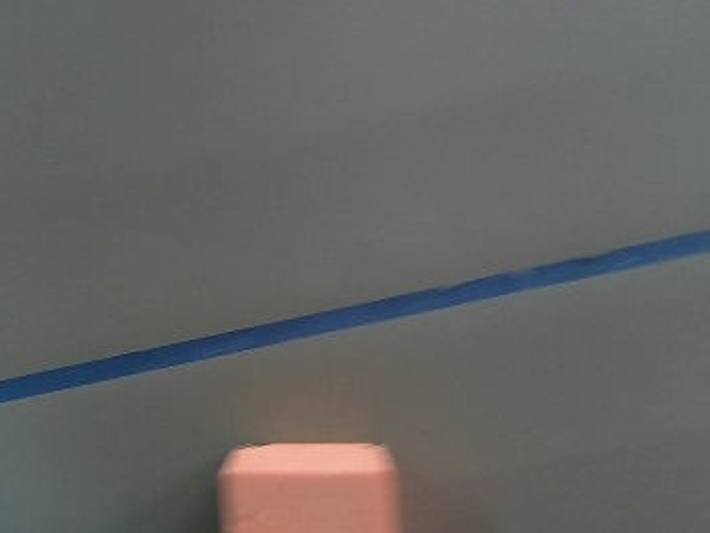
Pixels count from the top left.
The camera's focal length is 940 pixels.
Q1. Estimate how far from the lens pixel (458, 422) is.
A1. 42.4 cm

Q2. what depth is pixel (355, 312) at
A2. 42.2 cm

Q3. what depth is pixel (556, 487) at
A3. 42.6 cm

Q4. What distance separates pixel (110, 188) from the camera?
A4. 41.6 cm

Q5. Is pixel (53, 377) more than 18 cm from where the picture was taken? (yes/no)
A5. Yes

